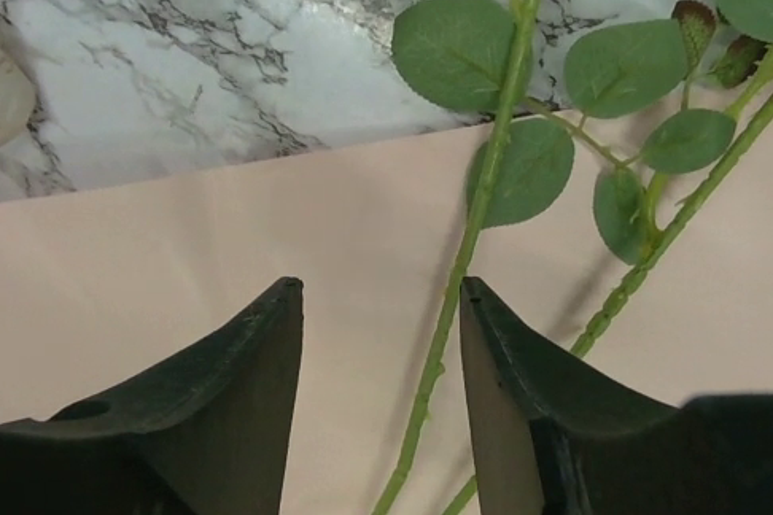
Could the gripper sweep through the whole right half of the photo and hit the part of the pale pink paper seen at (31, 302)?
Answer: No.
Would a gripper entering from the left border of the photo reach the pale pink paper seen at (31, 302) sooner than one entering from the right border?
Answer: Yes.
